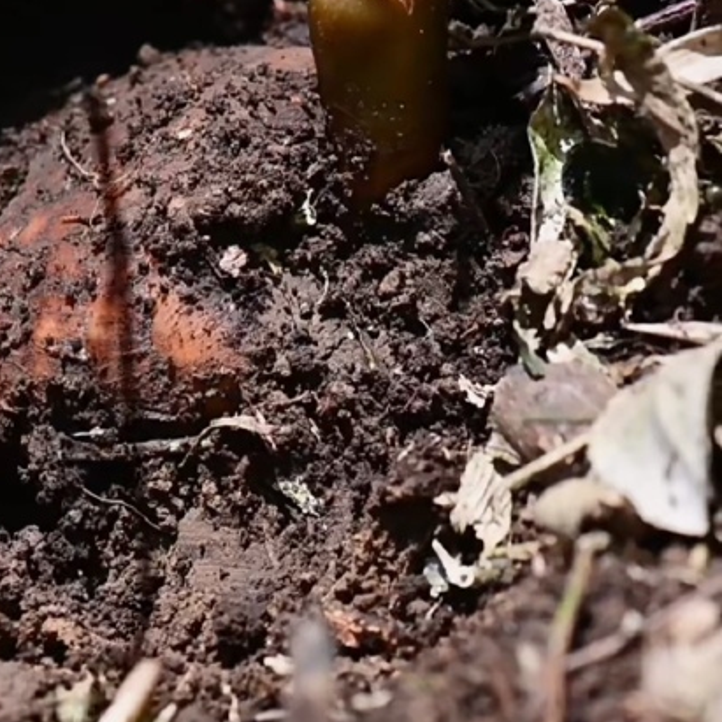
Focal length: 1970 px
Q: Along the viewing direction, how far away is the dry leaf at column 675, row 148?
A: 21.2cm.
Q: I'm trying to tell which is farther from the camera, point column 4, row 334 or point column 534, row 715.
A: Point column 4, row 334.
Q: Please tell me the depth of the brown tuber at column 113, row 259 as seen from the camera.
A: 24.0cm.
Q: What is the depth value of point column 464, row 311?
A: 22.9cm.
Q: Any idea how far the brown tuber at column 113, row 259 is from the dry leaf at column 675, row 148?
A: 6.8cm.
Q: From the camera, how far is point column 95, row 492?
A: 24.4cm.
